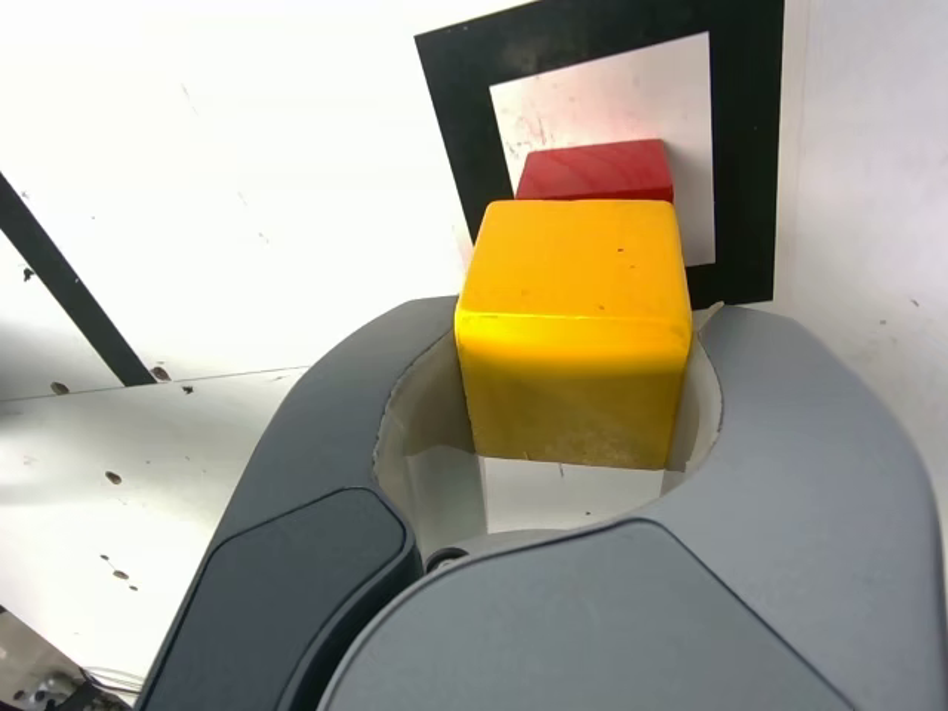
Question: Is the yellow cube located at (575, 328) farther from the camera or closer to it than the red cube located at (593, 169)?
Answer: closer

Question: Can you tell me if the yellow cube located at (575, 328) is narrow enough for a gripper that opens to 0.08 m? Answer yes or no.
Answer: yes

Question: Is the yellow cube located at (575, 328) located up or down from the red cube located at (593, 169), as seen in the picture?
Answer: down

